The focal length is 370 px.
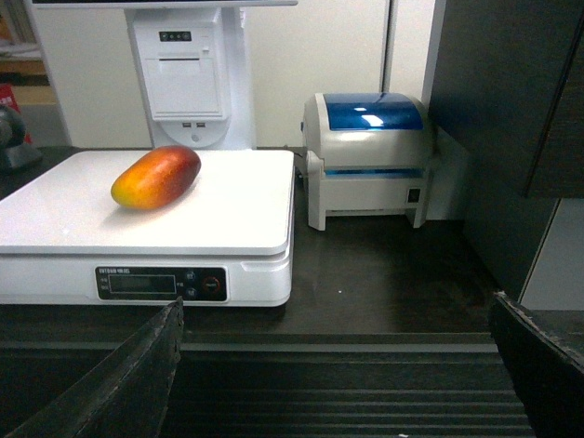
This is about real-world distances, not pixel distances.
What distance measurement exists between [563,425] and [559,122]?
0.246 metres

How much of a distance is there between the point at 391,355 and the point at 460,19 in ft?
1.194

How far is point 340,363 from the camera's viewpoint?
0.397m

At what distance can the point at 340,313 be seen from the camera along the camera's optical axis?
40.2 centimetres

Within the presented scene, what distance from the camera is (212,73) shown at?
0.587m

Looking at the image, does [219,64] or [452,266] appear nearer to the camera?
[452,266]

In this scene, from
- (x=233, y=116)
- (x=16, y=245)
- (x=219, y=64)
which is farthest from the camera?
(x=233, y=116)

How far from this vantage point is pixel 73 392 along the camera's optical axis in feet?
0.230

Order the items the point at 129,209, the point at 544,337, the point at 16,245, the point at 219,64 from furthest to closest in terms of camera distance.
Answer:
the point at 219,64
the point at 129,209
the point at 16,245
the point at 544,337

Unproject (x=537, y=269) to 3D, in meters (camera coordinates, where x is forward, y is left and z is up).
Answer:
(0.373, -0.247, -0.051)

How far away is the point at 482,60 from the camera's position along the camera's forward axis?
348 mm

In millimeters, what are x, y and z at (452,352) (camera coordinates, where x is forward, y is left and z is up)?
(391, -170, -142)

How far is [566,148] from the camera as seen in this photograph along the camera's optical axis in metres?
0.260

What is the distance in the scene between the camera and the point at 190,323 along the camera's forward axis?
38.8cm

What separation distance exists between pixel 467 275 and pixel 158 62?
536 mm

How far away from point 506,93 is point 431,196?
0.250 m

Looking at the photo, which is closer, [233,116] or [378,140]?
[378,140]

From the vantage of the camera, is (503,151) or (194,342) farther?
(194,342)

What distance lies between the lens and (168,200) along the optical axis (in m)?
0.421

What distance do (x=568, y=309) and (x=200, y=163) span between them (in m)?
0.448

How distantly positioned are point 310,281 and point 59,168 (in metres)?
0.398

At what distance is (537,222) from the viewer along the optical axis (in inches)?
14.20

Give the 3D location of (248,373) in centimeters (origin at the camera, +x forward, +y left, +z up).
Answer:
(40.3, 4.7, -16.8)
